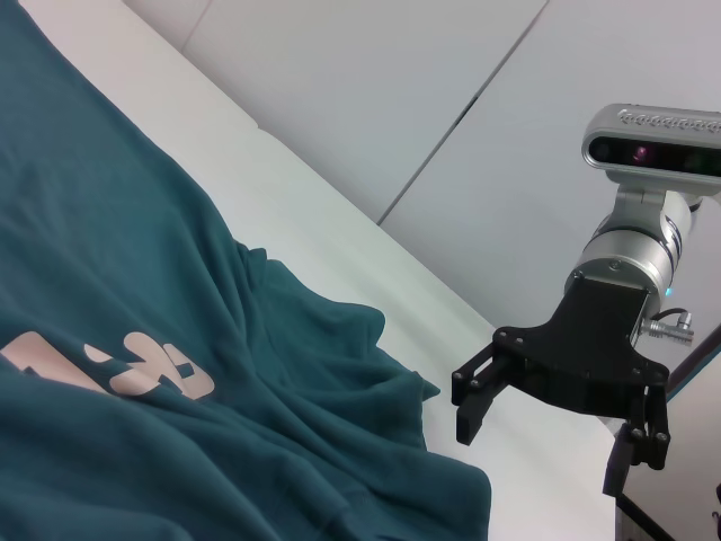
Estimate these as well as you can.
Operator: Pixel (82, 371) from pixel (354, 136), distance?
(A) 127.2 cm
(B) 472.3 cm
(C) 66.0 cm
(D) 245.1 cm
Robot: C
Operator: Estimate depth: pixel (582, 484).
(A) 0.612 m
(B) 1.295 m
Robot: A
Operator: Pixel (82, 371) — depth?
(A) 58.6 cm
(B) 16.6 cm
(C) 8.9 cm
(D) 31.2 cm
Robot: D
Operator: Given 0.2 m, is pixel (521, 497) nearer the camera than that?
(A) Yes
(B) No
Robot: B
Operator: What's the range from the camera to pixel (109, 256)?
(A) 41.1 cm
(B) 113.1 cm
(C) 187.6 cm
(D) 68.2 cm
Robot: A
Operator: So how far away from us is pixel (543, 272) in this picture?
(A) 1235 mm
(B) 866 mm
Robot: B
